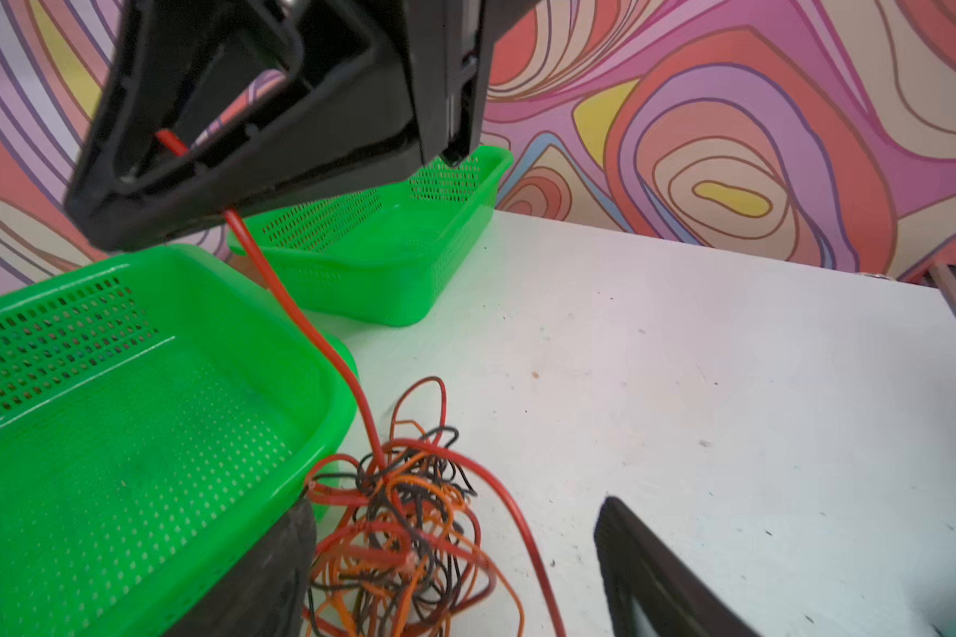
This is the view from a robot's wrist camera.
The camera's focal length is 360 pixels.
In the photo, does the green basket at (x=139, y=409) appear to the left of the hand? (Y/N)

Y

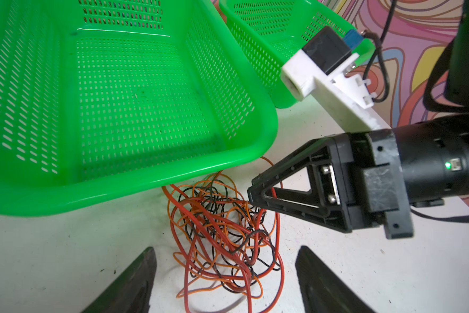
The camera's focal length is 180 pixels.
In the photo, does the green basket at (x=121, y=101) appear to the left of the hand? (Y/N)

Y

